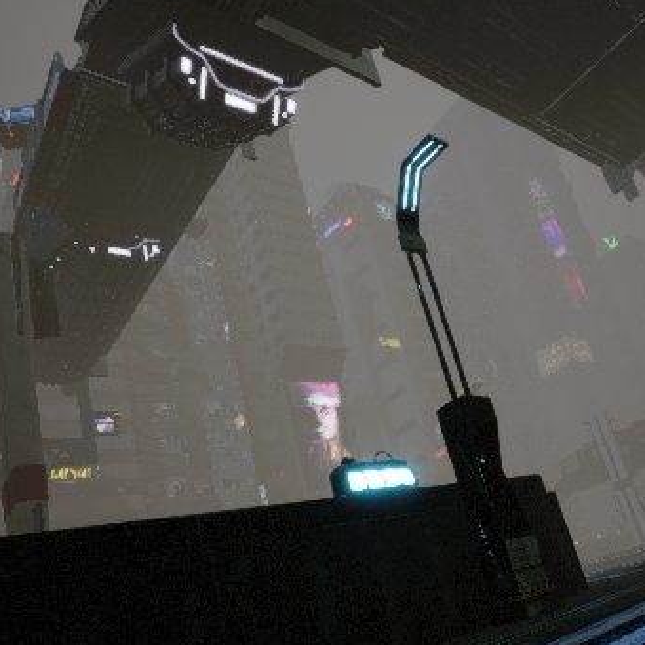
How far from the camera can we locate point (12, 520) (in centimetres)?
1859

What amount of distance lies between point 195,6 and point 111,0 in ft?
7.77

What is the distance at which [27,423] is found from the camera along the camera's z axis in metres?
19.1

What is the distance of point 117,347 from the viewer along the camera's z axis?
214 ft

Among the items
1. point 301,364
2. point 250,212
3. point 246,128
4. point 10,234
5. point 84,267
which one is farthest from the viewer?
point 250,212

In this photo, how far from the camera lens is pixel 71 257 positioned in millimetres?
25909

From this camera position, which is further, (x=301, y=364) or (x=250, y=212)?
(x=250, y=212)

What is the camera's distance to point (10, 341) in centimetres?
2020

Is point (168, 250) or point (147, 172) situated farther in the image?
point (168, 250)

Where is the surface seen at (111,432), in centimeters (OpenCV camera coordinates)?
(-1253, 694, 3834)

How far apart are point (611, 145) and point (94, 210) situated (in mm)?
19325

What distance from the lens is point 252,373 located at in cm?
7777

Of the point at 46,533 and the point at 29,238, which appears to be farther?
the point at 29,238

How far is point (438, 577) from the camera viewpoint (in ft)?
23.9

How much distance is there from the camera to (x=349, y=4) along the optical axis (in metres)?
15.8

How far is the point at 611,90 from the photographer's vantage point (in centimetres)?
1983

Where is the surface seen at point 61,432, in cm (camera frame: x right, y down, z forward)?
(-2314, 1041, 5793)

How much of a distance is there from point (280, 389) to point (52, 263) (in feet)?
173

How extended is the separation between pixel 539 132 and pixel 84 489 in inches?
1957

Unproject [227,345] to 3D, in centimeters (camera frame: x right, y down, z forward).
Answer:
(-1103, 325, 7592)

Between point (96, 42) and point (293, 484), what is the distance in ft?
189

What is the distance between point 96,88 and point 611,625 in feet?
69.5

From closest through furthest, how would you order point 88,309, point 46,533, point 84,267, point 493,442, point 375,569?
1. point 46,533
2. point 375,569
3. point 493,442
4. point 84,267
5. point 88,309
